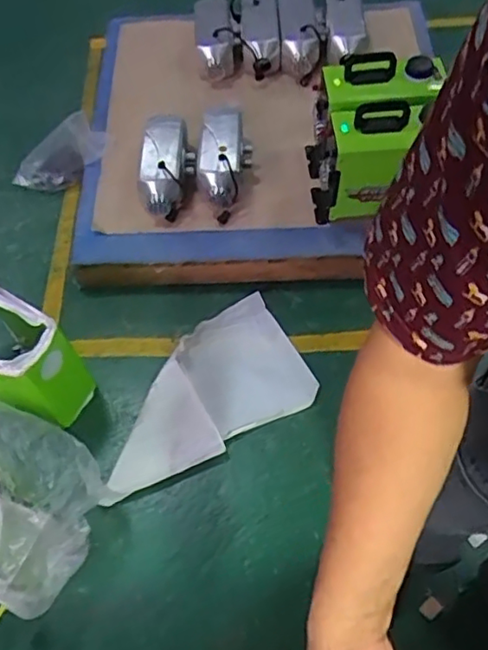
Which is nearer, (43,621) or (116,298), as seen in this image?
(43,621)

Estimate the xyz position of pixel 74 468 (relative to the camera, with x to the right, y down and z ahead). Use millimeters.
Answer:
(-351, 298, 1224)

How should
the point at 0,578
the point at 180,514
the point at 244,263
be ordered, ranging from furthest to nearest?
the point at 244,263 > the point at 180,514 > the point at 0,578

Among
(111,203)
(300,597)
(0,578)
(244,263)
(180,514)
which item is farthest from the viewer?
(111,203)

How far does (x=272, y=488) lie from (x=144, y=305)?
60.0cm

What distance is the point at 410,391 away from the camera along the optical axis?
424 millimetres

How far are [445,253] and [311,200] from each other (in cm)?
146.0

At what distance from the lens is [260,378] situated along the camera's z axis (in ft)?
4.968

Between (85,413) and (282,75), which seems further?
(282,75)

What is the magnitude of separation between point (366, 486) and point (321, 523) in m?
0.963

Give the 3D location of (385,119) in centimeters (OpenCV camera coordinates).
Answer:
(33.4, -48.6, 142.7)

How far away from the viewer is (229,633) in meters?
1.238

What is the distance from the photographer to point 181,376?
57.58 inches

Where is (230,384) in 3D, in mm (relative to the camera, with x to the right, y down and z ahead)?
(-34, 149, 1488)

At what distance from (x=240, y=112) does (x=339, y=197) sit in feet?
1.626

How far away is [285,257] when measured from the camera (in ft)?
5.297

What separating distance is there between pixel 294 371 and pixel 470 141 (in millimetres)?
1288

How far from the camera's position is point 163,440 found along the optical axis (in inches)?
54.74

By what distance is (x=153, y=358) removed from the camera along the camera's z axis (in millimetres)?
1578

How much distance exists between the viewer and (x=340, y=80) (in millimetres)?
1535

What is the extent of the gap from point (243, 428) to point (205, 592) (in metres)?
0.373

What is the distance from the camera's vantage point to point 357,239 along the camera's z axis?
5.266 ft

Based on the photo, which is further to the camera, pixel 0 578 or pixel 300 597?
pixel 300 597
